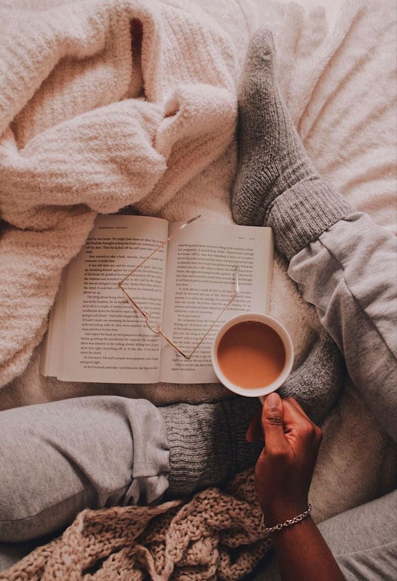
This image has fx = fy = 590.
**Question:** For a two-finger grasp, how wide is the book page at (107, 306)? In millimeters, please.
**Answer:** 111 millimeters

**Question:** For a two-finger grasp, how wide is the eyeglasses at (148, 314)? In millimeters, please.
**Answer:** 133 millimeters

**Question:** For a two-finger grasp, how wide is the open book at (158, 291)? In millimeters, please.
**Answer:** 297 millimeters

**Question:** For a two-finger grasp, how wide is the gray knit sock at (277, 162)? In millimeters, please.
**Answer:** 82 millimeters

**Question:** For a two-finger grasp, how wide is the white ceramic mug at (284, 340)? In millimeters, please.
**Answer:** 85 millimeters

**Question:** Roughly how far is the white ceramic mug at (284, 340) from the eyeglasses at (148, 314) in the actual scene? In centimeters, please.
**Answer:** 16.1 centimeters

